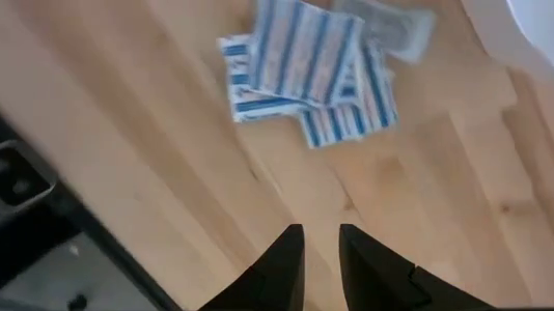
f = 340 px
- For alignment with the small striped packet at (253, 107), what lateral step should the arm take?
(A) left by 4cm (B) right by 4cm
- (A)
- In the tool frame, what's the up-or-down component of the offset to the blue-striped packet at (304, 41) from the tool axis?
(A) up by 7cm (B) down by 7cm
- (A)
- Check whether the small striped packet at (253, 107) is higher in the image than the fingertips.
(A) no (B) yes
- (B)
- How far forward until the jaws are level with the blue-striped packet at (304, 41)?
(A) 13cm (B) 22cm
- (A)
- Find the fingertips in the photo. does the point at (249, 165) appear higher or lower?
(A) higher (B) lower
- (A)
